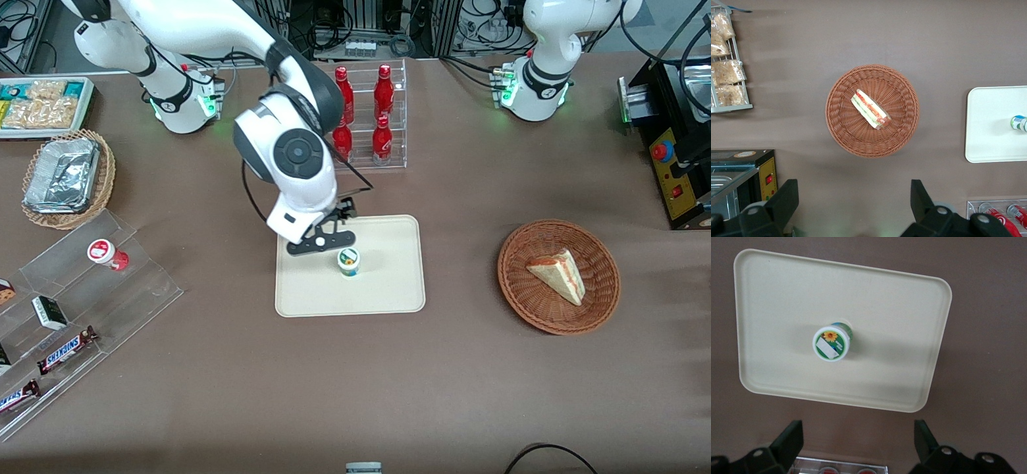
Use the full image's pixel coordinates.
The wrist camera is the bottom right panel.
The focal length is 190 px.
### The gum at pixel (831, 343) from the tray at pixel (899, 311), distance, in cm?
I'd say 14.5 centimeters.

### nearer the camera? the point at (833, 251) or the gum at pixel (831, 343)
That's the gum at pixel (831, 343).

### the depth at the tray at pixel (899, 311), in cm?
Roughly 35.3 centimeters.

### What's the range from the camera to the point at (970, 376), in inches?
Roughly 15.4 inches from the viewpoint.

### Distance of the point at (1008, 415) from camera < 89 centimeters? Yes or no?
yes

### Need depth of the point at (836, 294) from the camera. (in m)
That's 0.345 meters.

